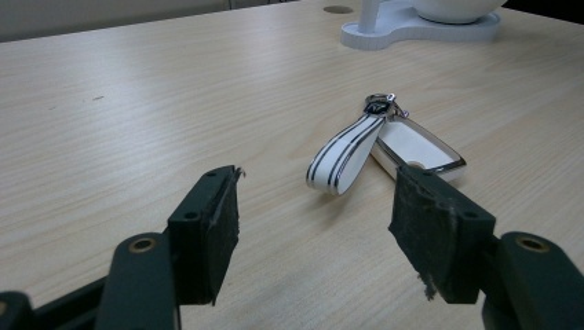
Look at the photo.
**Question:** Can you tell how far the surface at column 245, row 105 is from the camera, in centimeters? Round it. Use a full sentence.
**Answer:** The surface at column 245, row 105 lies at roughly 24 centimeters from the camera.

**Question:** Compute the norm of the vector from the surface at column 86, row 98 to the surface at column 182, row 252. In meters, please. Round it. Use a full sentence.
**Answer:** The real-world distance between the surface at column 86, row 98 and the surface at column 182, row 252 is approximately 0.24 meters.

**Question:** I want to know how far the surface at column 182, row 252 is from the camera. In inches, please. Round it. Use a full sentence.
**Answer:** From the viewpoint of this photo, the surface at column 182, row 252 is 3 inches away.

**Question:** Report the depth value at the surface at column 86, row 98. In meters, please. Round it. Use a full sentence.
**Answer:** The range from the camera to the surface at column 86, row 98 is 0.25 meters.

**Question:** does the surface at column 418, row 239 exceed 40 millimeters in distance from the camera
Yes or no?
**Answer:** yes

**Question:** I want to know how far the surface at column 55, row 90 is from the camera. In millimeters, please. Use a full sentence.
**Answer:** In this image, the depth of the surface at column 55, row 90 is roughly 259 millimeters.

